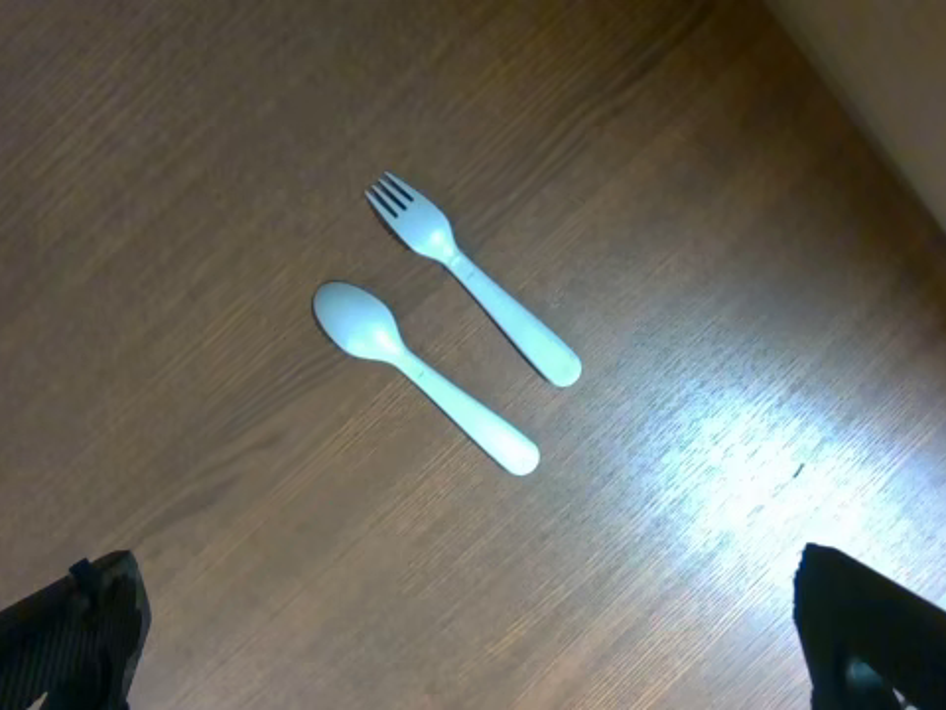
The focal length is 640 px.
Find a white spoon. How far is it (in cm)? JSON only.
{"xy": [355, 318], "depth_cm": 35.2}
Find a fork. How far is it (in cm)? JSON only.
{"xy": [405, 208], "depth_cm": 35.3}
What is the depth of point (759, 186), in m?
0.382
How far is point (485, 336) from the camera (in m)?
0.371
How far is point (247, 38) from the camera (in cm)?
34.0
